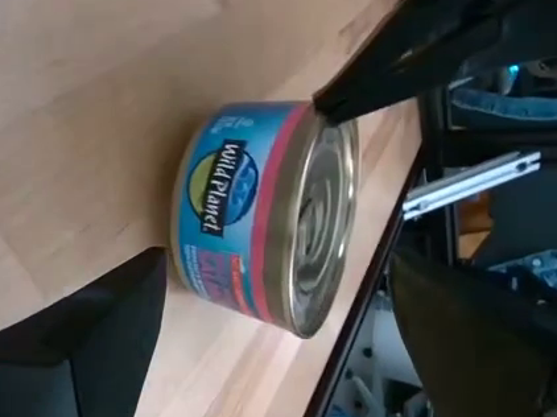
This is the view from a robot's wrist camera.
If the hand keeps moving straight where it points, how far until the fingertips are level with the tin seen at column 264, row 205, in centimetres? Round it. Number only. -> 2
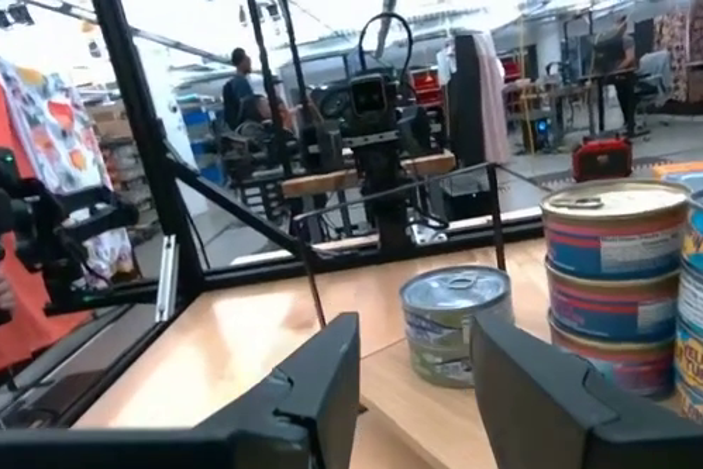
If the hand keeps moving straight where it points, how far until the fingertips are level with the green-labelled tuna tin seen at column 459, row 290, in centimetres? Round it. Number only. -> 21
